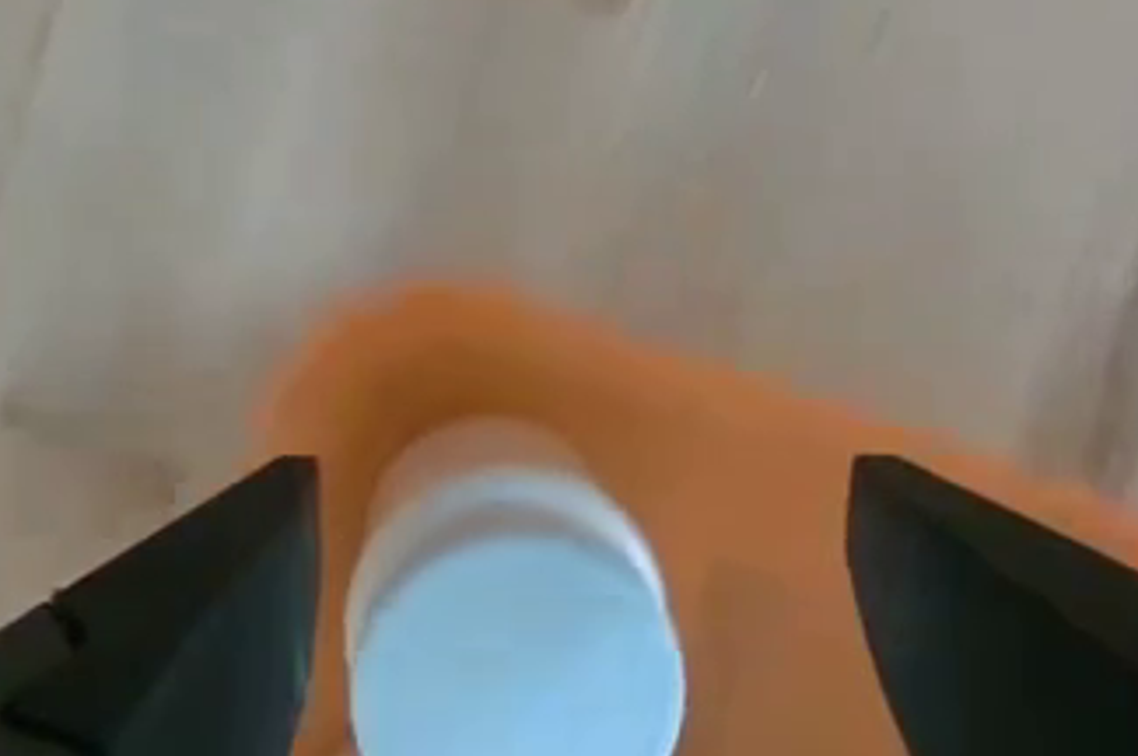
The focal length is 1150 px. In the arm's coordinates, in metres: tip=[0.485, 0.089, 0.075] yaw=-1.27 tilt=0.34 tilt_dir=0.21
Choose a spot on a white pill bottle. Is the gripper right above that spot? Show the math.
White pill bottle: pixel (512, 680)
Going straight down, the gripper lands at: (597, 501)
Gap right in the image ≈ -0.009 m
Gap up in the image ≈ -0.018 m
Image right, in the arm's axes = (cos(yaw), sin(yaw)) = (cos(-1.27), sin(-1.27)) = (0.296, -0.955)
Image up, in the arm's axes = (-sin(yaw), cos(yaw)) = (0.955, 0.296)
Move = gap right × image right + gap up × image up = -0.009 × (0.296, -0.955) + (-0.018) × (0.955, 0.296) = (-0.020, 0.003) m
Target = tip + move = (0.485, 0.089) + (-0.020, 0.003) = (0.465, 0.092) m
Length of the move = √((-0.020)² + 0.003²) = 0.02022 m
Lined up (within 0.02 m)? 0.02022 ≥ 0.02, so no
